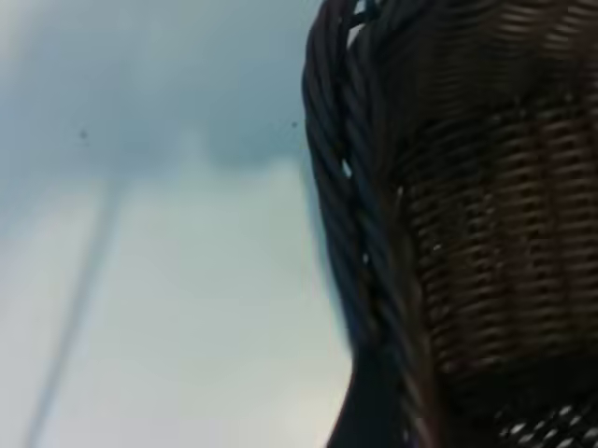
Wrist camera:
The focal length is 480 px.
The spot at (40, 117) is at a depth of 21.1 cm.
The camera sees the spot at (269, 56) at a depth of 20.3 cm.
The depth at the spot at (28, 360) is 22.0 cm.
The spot at (138, 286) is at a depth of 21.5 cm.
The distance from the camera to the spot at (113, 430) is 22.3 cm.
